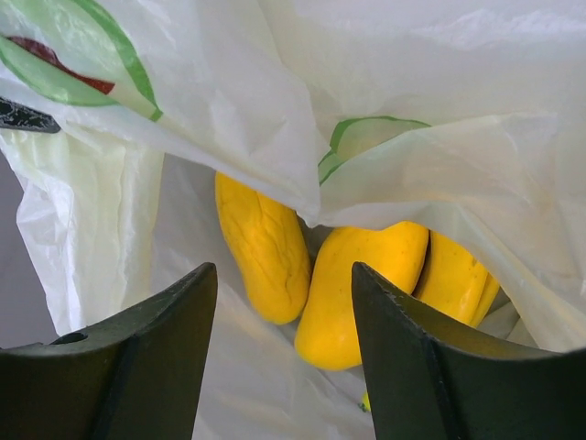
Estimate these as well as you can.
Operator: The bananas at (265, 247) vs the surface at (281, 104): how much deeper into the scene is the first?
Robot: 13.4 cm.
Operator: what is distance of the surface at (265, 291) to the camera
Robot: 22.6 cm.
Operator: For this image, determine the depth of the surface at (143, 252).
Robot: 13.0 cm.
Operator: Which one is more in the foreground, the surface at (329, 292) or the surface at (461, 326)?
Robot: The surface at (461, 326).
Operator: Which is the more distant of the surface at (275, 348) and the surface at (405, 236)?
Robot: The surface at (275, 348).
